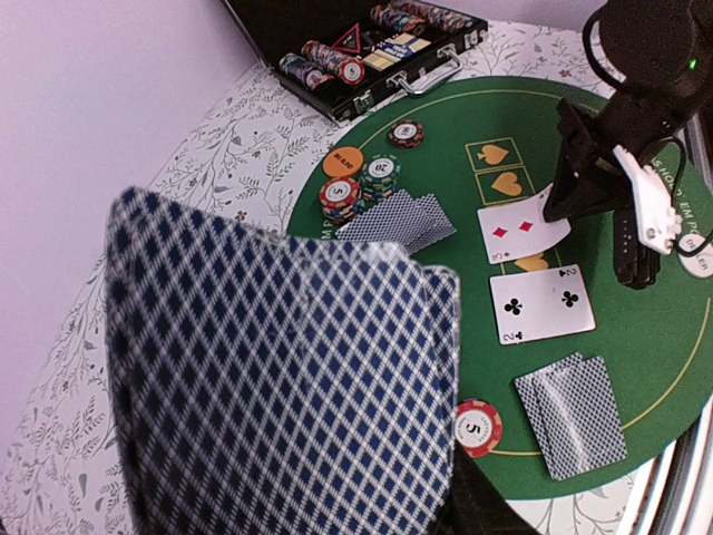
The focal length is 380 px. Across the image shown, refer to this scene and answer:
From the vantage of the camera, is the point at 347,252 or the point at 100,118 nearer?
the point at 347,252

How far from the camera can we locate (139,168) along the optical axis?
0.526 m

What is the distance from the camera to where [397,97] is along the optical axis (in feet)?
1.569

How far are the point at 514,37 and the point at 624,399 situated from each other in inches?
20.94

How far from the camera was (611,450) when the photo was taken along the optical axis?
21.5cm

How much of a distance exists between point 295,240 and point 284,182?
40.8cm

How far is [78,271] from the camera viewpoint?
0.471 m

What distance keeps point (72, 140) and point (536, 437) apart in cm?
63.2

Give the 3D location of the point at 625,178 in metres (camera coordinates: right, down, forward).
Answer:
(0.200, -0.061, 0.226)

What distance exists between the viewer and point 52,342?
0.447 meters

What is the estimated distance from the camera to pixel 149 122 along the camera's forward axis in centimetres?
51.5

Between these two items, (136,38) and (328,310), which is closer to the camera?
(328,310)

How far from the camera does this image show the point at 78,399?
382 mm

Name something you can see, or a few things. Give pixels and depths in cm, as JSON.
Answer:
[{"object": "deck", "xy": [279, 379], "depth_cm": 5.5}]

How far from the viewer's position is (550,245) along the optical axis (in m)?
0.313

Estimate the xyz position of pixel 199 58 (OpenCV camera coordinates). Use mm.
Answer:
(-264, -350, 553)

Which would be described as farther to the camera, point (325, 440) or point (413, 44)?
point (413, 44)

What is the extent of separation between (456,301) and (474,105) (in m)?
0.428
